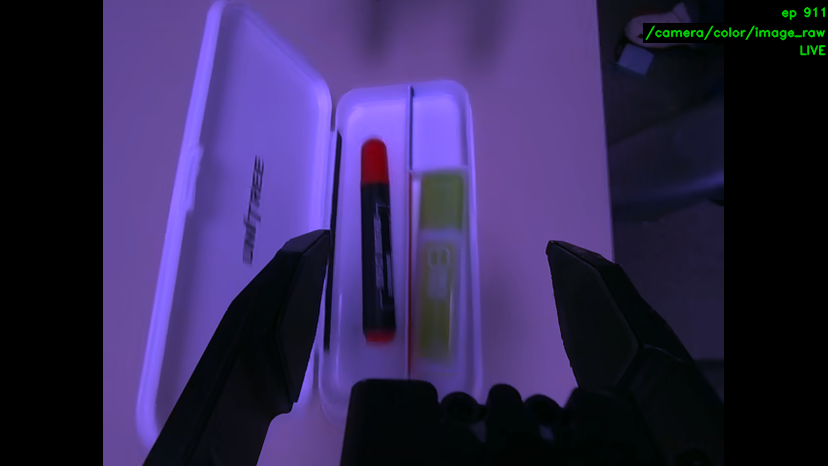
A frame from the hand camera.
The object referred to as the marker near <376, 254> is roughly 123 millimetres long.
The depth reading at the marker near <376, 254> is 215 millimetres.
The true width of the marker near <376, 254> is 16 millimetres.
